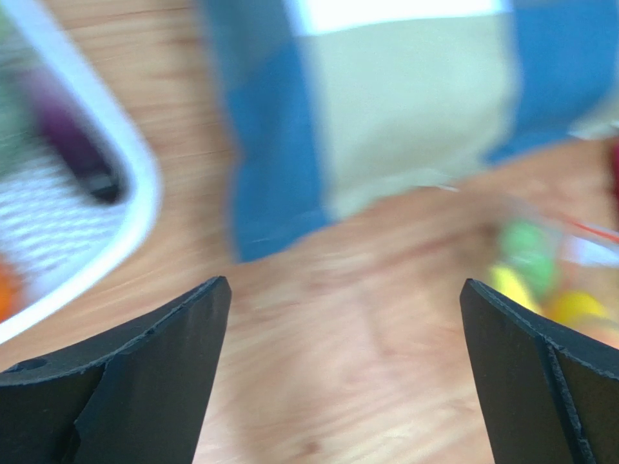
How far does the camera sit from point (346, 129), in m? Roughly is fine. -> Approximately 0.37 metres.
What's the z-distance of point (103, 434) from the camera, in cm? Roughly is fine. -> Approximately 8 centimetres.
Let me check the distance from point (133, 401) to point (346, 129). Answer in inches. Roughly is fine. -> Approximately 12 inches.
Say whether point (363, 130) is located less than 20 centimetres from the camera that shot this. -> Nope.
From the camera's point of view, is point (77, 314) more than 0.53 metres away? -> Nope.
